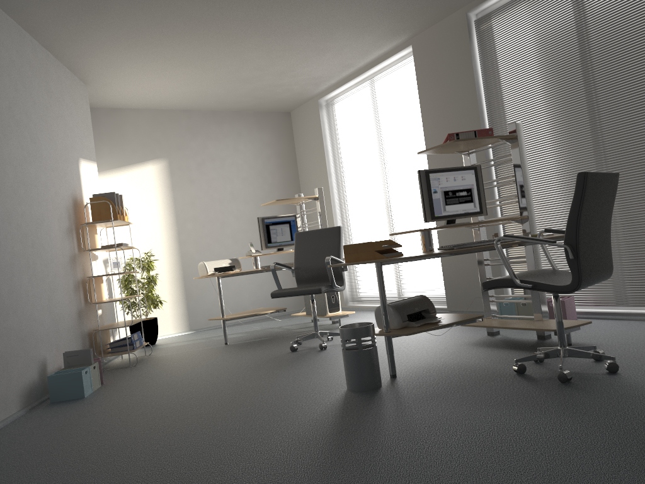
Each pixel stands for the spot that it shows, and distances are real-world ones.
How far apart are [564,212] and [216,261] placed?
11.4 feet

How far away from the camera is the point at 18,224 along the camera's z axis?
13.5 feet

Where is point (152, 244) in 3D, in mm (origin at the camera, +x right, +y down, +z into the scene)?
(-2194, 37, 7221)

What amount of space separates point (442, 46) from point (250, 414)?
14.0ft

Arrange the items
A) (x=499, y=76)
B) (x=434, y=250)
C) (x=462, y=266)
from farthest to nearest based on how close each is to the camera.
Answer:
(x=462, y=266), (x=499, y=76), (x=434, y=250)

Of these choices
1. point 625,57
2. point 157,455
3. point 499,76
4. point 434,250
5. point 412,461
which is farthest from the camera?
point 499,76

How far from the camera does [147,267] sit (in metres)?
6.60

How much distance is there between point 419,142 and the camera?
6372 mm

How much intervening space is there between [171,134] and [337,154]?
7.36 feet

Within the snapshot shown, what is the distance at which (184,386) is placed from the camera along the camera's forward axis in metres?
3.98

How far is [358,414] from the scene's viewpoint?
276 centimetres

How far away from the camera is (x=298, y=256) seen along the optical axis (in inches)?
208

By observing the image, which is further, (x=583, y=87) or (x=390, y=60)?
(x=390, y=60)

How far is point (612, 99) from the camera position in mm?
4315

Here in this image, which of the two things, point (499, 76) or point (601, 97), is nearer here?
point (601, 97)

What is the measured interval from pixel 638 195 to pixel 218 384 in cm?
341

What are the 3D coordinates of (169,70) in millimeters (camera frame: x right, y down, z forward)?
(-1653, -1857, 6044)

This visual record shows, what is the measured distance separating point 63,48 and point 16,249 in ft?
7.06

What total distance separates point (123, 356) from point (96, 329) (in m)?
0.83

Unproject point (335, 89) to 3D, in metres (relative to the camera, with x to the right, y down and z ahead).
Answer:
(0.17, -2.01, 7.38)

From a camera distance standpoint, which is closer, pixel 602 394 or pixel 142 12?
pixel 602 394

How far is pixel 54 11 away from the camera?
442 cm

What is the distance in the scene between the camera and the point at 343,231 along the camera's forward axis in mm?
7798
